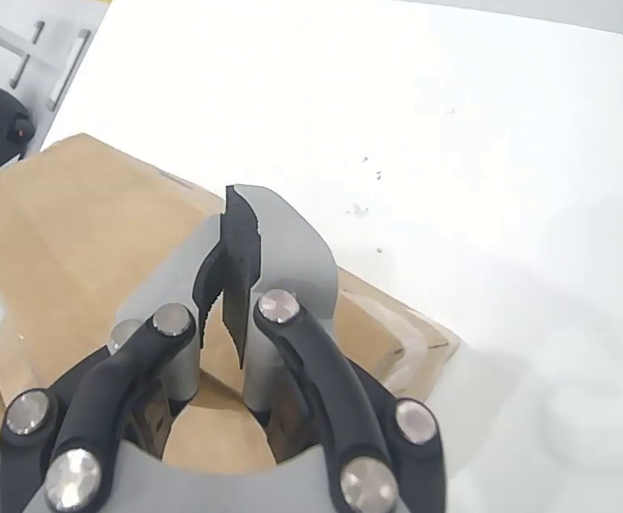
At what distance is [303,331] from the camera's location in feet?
0.279

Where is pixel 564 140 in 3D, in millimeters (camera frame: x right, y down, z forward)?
(168, -78, 285)

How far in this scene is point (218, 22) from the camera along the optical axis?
468mm

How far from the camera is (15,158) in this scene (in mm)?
1760

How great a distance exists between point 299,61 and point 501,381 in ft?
1.096

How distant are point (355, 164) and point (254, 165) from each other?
11.4cm

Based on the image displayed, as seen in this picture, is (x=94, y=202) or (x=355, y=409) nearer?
(x=355, y=409)

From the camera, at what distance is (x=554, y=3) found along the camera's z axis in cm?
88.5

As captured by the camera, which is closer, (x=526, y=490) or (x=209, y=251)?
(x=209, y=251)

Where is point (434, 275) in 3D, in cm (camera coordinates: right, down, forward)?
(8.8, 1.4, 31.6)

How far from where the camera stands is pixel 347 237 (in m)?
0.351

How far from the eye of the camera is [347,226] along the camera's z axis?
0.352 meters

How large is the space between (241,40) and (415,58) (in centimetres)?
22.0

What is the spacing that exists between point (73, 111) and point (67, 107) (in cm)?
3.4

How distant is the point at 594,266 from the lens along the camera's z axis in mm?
272

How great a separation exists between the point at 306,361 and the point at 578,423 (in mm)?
259

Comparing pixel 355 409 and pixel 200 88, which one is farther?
pixel 200 88

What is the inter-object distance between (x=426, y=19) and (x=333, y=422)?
0.365 meters

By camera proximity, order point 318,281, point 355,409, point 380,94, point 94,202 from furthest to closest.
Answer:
point 380,94, point 94,202, point 318,281, point 355,409

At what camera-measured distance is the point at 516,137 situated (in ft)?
0.981

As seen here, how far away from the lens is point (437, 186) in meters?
0.321

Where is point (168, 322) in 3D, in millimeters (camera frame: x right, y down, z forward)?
(-33, 16, 86)

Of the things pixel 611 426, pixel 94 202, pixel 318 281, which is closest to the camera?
pixel 318 281
